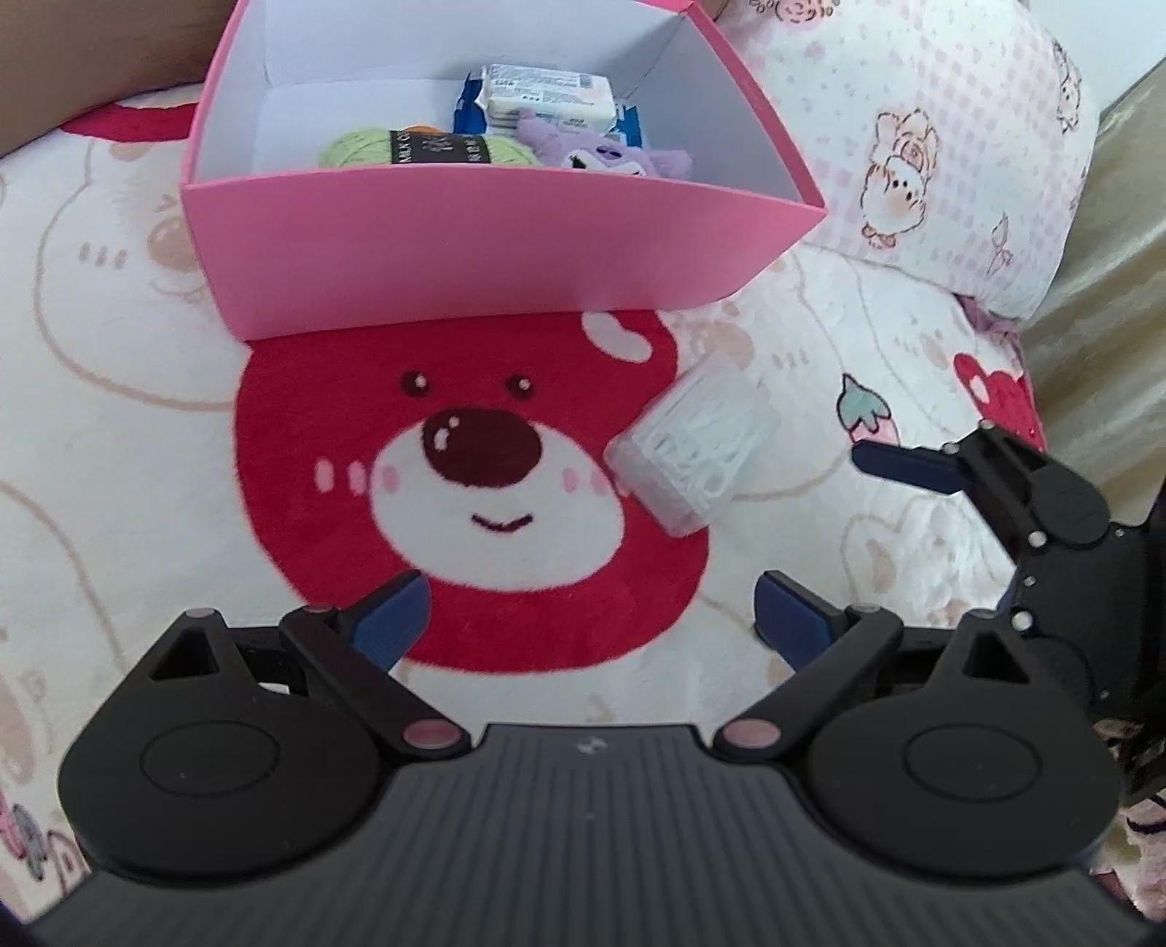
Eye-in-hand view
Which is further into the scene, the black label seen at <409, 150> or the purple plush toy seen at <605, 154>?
The purple plush toy.
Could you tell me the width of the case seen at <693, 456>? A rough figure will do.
Roughly 6 cm.
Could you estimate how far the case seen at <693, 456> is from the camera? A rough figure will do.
Roughly 26 cm.
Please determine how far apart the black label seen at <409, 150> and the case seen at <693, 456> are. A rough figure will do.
Roughly 19 cm.
